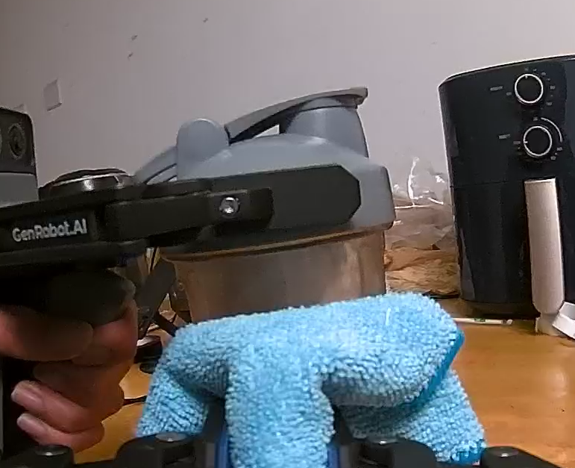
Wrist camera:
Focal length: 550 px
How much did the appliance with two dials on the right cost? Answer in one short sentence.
The photo doesn't show what it cost, so I can't tell.

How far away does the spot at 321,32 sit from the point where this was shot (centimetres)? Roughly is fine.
116 cm

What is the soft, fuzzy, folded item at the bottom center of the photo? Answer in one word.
Towel

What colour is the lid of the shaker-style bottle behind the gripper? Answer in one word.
Grey

